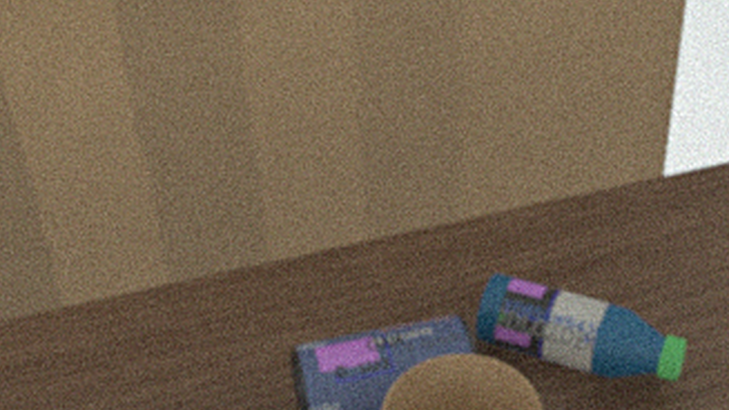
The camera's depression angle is 42 degrees.
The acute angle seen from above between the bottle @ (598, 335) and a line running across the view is 24 degrees.
